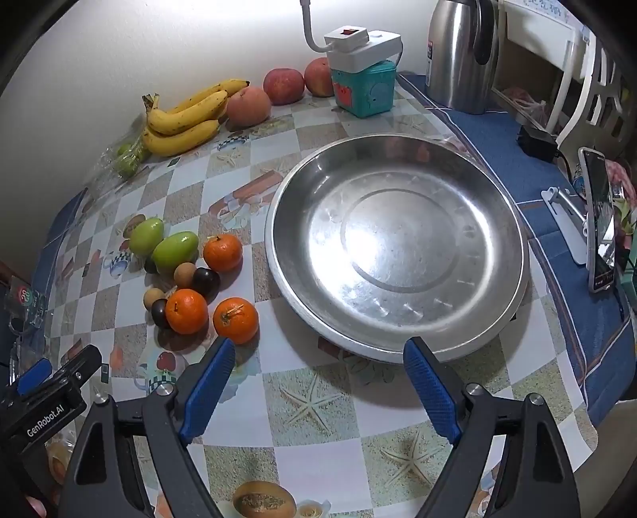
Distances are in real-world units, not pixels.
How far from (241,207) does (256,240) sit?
5.4 centimetres

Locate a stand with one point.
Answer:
(565, 226)

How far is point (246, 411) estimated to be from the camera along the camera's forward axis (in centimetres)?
16.8

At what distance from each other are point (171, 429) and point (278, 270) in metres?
0.139

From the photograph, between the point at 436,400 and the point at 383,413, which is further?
the point at 383,413

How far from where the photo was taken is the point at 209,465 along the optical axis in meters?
0.147

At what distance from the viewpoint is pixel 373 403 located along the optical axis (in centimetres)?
16.0

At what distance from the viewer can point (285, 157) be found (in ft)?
0.924

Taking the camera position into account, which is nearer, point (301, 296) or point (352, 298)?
point (301, 296)

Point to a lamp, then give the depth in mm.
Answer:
[364,80], 244 mm

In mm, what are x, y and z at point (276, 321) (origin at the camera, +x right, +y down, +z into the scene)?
(-33, 39, 198)

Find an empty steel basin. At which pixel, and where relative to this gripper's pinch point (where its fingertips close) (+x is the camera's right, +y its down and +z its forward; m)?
[398,243], offset (0.073, -0.064, 0.083)

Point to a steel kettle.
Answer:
[458, 56]

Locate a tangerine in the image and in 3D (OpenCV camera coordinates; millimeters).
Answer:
(236, 320), at (-60, 34, 172)

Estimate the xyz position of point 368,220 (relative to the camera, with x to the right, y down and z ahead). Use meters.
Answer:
(0.049, -0.051, 0.226)

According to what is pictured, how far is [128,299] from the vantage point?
0.233 m

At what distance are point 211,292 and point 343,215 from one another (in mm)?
145

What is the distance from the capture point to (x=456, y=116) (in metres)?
0.292

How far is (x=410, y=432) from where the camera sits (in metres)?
0.144

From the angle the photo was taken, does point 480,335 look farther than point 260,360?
No

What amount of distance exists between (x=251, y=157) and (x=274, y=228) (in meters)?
0.160

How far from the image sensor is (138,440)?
15.9cm
